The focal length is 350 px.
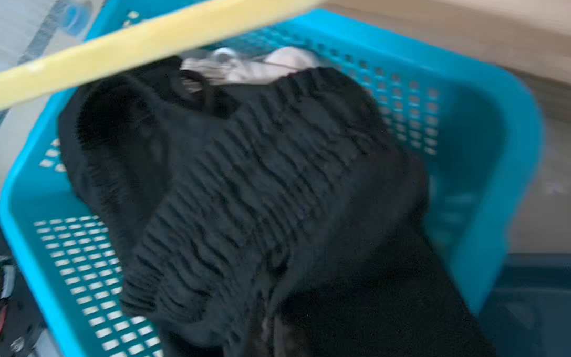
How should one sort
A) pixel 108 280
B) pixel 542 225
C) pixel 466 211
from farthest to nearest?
pixel 108 280 → pixel 542 225 → pixel 466 211

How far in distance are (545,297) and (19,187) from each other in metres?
0.416

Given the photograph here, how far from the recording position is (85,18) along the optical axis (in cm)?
51.1

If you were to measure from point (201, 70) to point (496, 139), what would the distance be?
188mm

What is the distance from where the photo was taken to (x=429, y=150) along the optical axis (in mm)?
246

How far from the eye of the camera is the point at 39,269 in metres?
0.280

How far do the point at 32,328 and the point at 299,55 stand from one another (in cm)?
41.9

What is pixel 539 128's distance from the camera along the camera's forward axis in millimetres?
151

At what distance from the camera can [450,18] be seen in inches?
10.71

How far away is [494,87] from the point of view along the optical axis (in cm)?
16.0

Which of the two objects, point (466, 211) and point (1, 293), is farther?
point (1, 293)

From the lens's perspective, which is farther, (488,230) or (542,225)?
(542,225)

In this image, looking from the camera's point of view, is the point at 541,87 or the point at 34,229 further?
the point at 34,229

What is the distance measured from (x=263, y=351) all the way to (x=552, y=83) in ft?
0.708

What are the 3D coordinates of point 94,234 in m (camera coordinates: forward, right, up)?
(0.344, -0.183, -0.049)

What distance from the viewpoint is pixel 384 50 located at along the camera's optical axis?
0.185 meters

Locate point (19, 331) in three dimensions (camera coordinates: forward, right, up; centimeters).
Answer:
(42.5, -30.8, -16.1)

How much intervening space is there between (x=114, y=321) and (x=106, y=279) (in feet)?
0.145

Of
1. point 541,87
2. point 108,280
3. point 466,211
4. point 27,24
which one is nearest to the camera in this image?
point 466,211

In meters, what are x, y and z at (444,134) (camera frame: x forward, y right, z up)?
(0.216, 0.096, 0.026)

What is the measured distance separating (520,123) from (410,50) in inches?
2.32

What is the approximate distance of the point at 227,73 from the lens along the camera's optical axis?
240 millimetres

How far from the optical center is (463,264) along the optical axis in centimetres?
15.7
